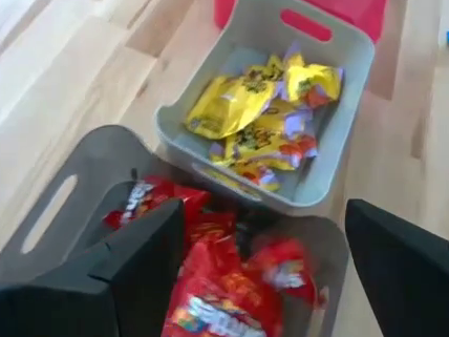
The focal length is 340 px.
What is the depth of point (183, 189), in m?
0.260
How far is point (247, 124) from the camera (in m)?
0.306
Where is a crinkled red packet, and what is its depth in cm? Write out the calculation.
Pixel: (279, 259)
Edge pixels: (266, 245), (323, 303)
Size in pixels = √((323 - 266)² + (303 - 245)²) = 81 px
Physical size ≈ 5.4 cm
Depth = focal length × physical size / size in pixels = 340 × 5.4 / 81 = 22.7 cm
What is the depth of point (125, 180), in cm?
29.3
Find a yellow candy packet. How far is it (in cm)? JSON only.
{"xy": [234, 100], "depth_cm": 32.1}
